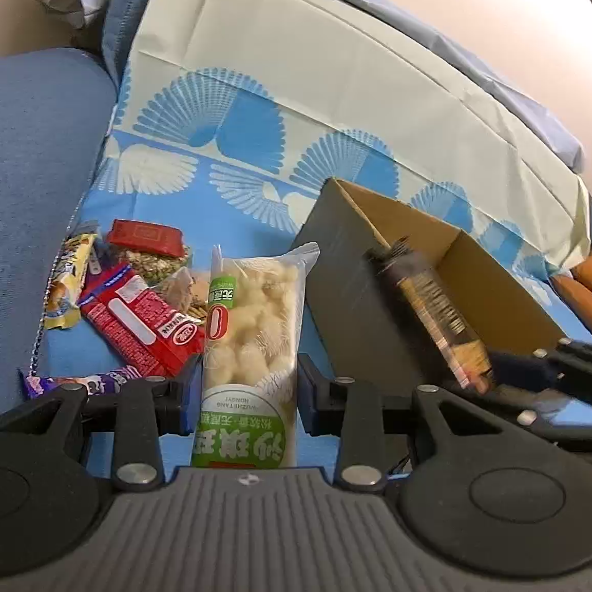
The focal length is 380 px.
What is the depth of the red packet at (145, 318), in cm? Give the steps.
Real size ≈ 5.5 cm
Edge pixels: (116, 350), (163, 300)
Size in pixels = √((163 − 116)² + (350 − 300)²) = 69 px
Depth = focal length × real size / size in pixels = 380 × 5.5 / 69 = 30.3 cm
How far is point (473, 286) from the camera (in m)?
0.534
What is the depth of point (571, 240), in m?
1.125
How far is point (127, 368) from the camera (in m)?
0.252
